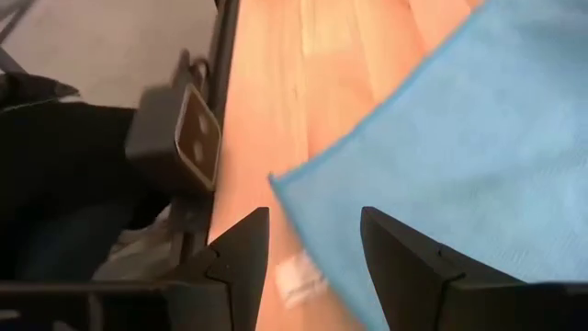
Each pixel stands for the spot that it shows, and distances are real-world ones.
distance from the spot at column 553, row 215 to the spot at column 457, row 42 is roughly 139 millimeters
The real-world distance between the spot at column 256, row 40 and the spot at column 306, row 294 is approximately 202 millimeters.
Between the spot at column 457, row 42 and the spot at column 553, row 215, the nearer to the camera turns out to be the spot at column 553, row 215.
Seen from the camera, the spot at column 243, row 80 lies at a depth of 227 millimeters.
Between the spot at column 549, row 290 and the spot at column 256, row 40, the one lying at greater depth is the spot at column 256, row 40.
The depth of the spot at column 352, row 142 is 187 millimeters.
The camera is separated from the spot at column 306, row 294 by 145 millimeters.
